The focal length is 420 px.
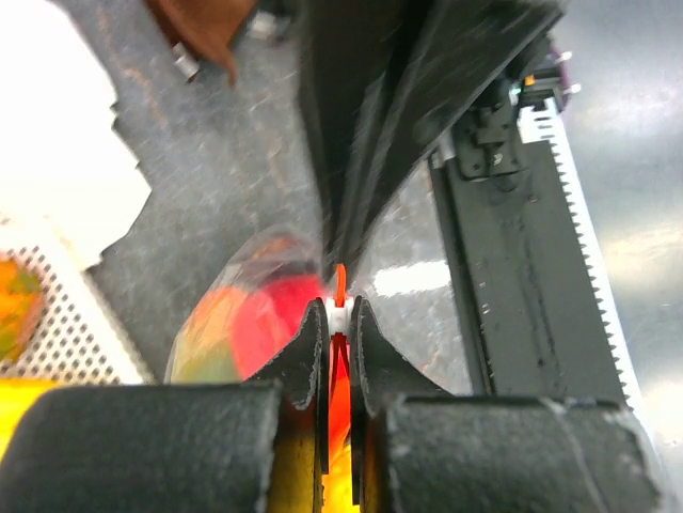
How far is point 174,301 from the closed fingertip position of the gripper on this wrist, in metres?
0.295

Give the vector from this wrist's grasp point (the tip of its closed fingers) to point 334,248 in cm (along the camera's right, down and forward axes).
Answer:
(-0.3, -2.2, -0.4)

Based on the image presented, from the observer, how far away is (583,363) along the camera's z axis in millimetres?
378

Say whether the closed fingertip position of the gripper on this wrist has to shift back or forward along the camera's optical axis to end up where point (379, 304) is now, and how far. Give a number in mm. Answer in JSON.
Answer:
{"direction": "forward", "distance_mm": 245}

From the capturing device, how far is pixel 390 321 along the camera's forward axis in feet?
1.280

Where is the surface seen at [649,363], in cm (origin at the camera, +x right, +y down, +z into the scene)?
(27.7, 9.7, 38.0)

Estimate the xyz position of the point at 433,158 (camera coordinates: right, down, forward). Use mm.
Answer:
(90, -103, 435)

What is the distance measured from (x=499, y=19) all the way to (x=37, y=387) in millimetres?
404

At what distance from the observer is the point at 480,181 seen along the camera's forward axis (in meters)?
0.421

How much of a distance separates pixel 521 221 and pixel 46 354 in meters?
0.467

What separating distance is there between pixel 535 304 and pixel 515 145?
160 millimetres

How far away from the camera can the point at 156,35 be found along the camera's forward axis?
46.6 centimetres

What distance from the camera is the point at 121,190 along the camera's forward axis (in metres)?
0.412

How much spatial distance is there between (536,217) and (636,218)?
102 mm

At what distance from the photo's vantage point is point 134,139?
1.427ft

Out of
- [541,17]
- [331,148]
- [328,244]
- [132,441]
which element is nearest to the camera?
[132,441]

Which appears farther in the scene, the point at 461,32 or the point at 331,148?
the point at 331,148

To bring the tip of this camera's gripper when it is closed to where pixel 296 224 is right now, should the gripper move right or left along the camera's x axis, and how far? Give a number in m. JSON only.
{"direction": "left", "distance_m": 0.049}

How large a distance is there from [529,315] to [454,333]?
73 mm

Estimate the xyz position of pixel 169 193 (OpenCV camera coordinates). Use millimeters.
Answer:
(-180, -65, 421)

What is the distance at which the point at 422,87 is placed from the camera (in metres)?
0.101

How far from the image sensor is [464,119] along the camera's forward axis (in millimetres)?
428

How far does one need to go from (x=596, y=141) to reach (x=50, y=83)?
57.0cm

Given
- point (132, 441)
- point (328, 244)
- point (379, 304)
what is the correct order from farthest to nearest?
point (379, 304) → point (328, 244) → point (132, 441)

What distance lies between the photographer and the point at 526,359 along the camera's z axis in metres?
0.380

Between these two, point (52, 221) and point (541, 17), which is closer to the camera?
point (541, 17)

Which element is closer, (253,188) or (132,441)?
(132,441)
